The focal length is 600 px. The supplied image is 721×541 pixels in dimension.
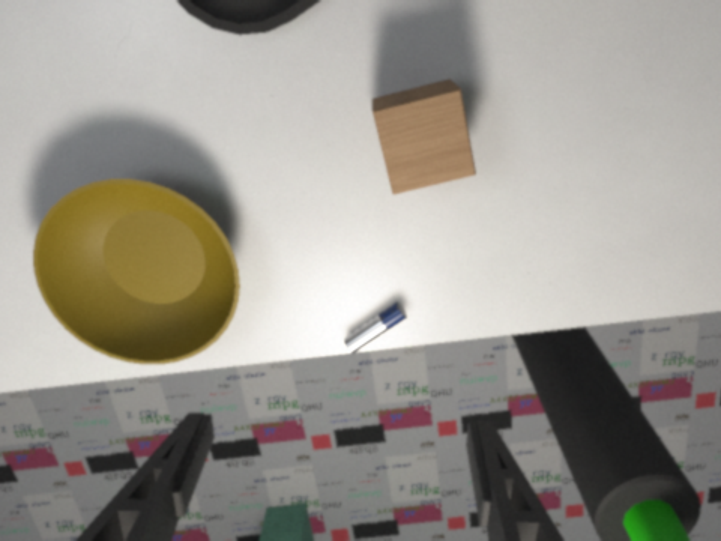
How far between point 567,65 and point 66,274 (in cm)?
36.0

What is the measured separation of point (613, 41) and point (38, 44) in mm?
358

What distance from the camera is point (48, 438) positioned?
1.36m

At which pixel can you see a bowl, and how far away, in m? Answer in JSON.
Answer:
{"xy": [135, 271], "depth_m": 0.436}

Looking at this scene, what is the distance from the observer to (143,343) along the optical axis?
0.44 meters

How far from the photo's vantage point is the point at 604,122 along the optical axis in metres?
0.39

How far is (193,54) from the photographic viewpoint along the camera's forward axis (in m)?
0.38

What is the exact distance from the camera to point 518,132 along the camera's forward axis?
39.7cm

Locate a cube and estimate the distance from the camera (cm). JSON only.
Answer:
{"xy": [424, 136], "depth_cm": 34.7}

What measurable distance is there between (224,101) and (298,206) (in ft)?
0.27

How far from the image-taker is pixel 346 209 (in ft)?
1.38

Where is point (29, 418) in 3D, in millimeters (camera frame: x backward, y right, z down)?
(-1342, -723, 324)

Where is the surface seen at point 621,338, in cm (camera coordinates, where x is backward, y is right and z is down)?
(-124.2, 54.4, 14.3)

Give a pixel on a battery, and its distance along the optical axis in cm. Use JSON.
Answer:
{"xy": [374, 328], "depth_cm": 44.1}

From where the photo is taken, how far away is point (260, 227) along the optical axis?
1.397 feet

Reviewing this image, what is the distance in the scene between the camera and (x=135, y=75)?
38.7cm

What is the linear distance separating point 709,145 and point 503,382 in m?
0.95
